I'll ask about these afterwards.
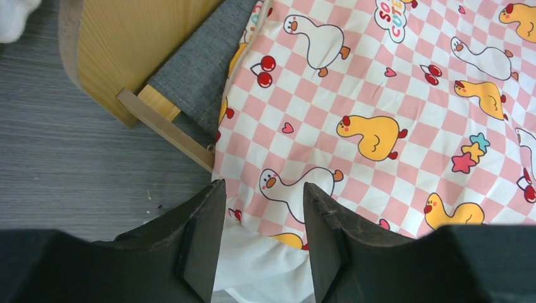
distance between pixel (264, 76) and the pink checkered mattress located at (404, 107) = 11 cm
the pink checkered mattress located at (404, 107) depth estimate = 21 cm
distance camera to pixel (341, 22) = 21 cm
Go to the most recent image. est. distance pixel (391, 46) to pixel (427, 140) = 8 cm
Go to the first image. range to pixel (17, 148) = 25 cm
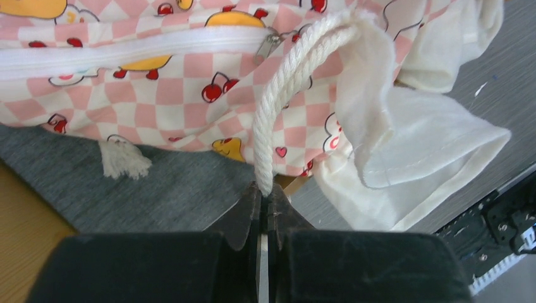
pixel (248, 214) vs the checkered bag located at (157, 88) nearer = pixel (248, 214)
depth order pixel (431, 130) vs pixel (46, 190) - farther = pixel (46, 190)
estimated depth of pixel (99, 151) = 23 cm
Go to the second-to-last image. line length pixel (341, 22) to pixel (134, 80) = 16 cm
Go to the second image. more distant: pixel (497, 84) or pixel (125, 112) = pixel (497, 84)
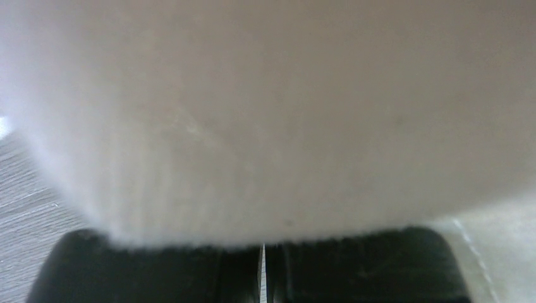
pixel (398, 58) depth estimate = 13 cm
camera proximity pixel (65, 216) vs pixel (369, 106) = pixel (369, 106)
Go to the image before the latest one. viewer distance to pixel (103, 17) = 17 cm
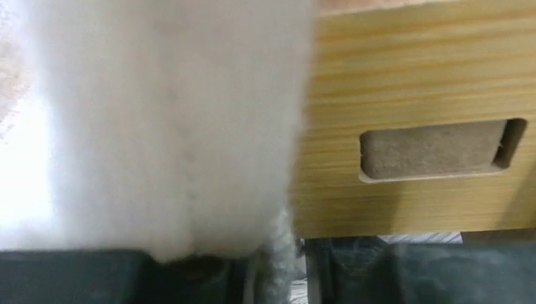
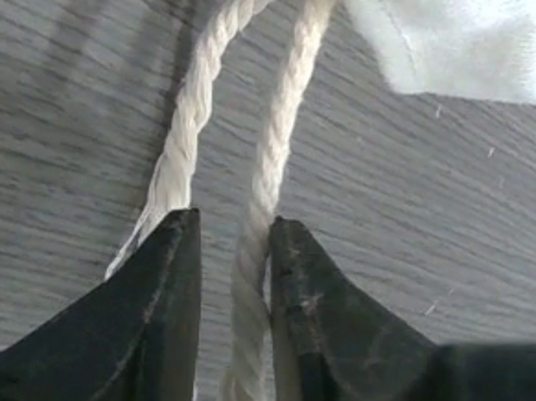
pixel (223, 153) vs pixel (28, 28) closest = pixel (28, 28)
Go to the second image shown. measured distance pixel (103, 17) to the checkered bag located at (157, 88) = 6 cm
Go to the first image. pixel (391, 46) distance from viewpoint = 22 cm
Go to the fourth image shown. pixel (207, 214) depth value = 7 cm
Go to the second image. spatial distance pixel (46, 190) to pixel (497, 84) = 56 cm
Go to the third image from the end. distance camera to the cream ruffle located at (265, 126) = 14 cm
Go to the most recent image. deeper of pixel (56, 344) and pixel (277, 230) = pixel (277, 230)
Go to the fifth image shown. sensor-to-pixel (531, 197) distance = 29 cm
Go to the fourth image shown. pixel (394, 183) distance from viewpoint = 8 cm
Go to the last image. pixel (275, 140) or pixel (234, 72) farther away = pixel (234, 72)
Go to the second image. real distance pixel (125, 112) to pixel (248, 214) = 13 cm
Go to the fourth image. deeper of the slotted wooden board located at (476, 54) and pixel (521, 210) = pixel (521, 210)
